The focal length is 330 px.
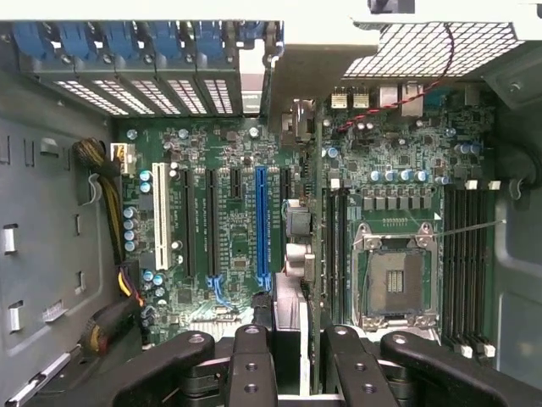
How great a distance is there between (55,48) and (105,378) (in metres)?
0.156

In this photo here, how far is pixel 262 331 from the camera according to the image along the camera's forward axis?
10.8 centimetres

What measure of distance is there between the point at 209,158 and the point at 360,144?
124 mm

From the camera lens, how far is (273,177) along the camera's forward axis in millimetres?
279

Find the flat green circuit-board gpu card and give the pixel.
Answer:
(293,229)

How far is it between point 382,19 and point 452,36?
2.29 inches

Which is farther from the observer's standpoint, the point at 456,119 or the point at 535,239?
the point at 456,119

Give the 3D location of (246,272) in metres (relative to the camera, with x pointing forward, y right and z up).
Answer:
(0.282, -0.020, -0.055)

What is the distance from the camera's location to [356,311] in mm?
287

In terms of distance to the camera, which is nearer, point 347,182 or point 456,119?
point 347,182

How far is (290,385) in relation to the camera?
11.1cm

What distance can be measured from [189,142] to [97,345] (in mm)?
161

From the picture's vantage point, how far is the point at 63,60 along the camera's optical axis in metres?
0.162

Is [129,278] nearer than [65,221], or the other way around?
[65,221]

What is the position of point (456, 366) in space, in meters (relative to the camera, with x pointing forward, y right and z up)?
(0.087, 0.049, -0.042)

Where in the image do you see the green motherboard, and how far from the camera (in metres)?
(229, 212), 0.279 metres

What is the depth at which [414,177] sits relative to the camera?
28.4 centimetres

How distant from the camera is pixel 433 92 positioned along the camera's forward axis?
0.894 feet

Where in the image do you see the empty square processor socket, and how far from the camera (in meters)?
(389, 280), 0.289 meters

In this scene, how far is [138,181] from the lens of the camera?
27.4 centimetres
